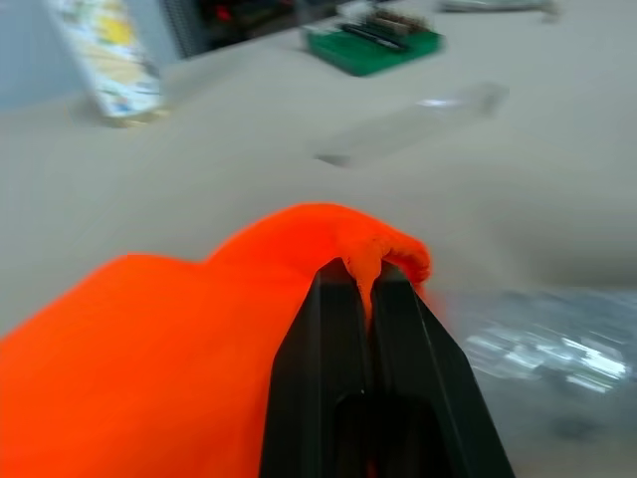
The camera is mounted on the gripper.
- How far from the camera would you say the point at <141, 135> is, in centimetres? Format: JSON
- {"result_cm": 38.3}
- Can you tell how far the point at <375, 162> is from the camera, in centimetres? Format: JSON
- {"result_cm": 27.3}
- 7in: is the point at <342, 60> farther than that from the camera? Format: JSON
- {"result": true}
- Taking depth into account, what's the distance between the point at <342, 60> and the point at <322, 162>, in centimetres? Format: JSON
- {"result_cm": 19.7}
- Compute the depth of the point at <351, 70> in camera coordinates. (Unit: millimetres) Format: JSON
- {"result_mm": 410}
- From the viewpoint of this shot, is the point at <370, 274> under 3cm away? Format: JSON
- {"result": false}
